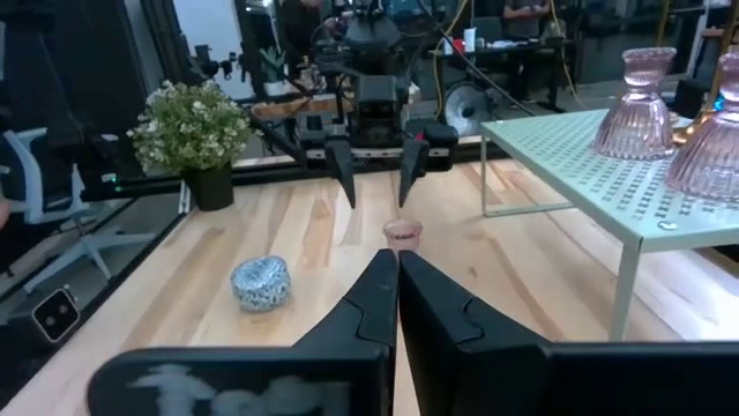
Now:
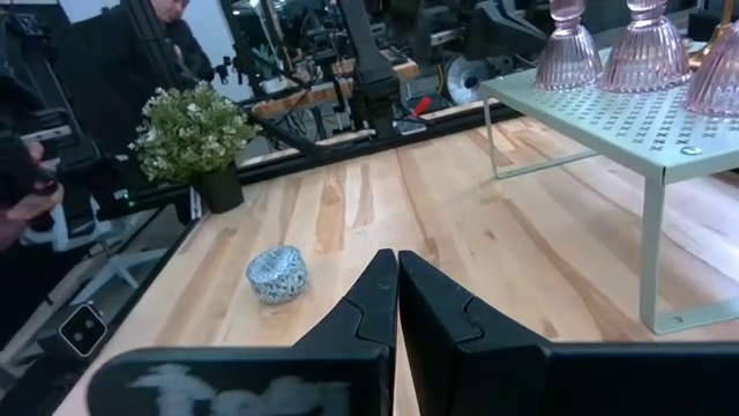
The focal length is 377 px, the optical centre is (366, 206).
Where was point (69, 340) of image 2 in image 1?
[41, 324]
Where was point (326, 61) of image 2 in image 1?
[331, 73]
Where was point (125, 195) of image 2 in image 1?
[112, 179]
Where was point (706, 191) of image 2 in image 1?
[677, 257]
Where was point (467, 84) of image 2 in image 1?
[464, 114]
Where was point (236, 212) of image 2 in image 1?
[224, 212]
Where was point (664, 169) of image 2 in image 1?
[641, 239]
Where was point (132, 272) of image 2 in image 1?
[103, 254]
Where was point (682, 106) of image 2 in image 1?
[664, 180]
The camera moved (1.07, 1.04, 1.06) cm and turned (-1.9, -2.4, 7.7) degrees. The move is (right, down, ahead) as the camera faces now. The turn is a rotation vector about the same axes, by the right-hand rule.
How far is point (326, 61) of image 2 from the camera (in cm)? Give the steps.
In image 1: (331, 73)
Lens distortion: small
With the camera's turn undone = (331, 73) rotated by (1.9, 2.4, -7.7) degrees = (328, 64)
Shift in y = 64 - 61 = 3 px, too small to triangulate
Depth by eye ≈ 173.3 cm
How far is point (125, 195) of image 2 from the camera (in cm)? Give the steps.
In image 1: (112, 179)
Lens distortion: small
With the camera's turn undone = (112, 179) rotated by (1.9, 2.4, -7.7) degrees = (132, 200)
Shift in x = 132 - 125 = 7 px, too small to triangulate
Depth by eye ≈ 81.1 cm
